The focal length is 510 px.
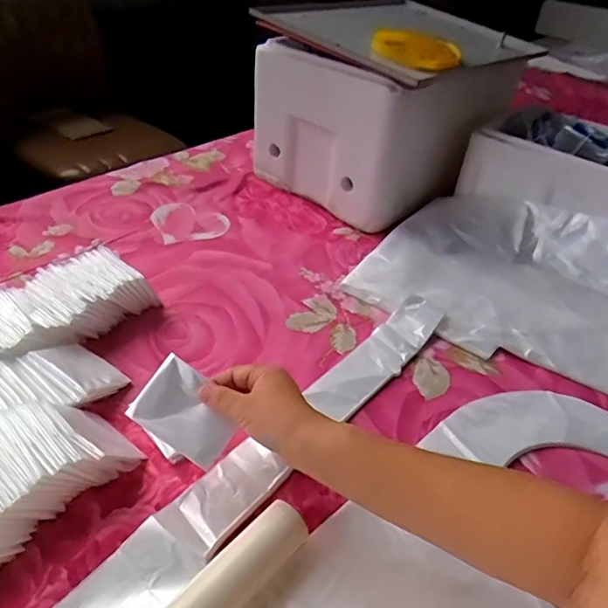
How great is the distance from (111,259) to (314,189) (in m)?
0.37

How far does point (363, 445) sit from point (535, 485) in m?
0.12

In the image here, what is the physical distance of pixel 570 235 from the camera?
751mm

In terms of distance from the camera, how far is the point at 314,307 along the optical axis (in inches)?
26.28

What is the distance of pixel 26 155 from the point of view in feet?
4.38

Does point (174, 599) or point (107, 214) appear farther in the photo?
point (107, 214)

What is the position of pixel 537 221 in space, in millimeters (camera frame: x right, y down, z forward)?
(356, -126, 779)

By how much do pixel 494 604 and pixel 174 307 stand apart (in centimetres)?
45.8

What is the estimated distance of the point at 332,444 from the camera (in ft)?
1.25

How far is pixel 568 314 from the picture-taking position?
26.36 inches

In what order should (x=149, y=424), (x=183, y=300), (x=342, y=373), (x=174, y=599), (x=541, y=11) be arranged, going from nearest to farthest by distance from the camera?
1. (x=174, y=599)
2. (x=149, y=424)
3. (x=342, y=373)
4. (x=183, y=300)
5. (x=541, y=11)

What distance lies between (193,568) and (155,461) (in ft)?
0.35

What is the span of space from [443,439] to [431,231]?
0.38m

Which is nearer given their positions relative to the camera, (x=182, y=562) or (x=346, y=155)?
(x=182, y=562)

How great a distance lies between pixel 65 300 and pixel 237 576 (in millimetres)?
344

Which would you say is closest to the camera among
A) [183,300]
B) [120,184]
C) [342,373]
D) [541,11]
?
[342,373]

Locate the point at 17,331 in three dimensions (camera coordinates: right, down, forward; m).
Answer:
(-0.293, 0.028, 0.521)

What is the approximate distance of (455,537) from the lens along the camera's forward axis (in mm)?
355

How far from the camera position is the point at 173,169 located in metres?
0.92

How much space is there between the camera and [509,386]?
596 millimetres

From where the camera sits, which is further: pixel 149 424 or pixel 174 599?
pixel 149 424

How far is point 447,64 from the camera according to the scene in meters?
0.71

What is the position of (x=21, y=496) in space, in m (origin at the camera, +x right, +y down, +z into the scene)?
(-0.214, 0.146, 0.388)
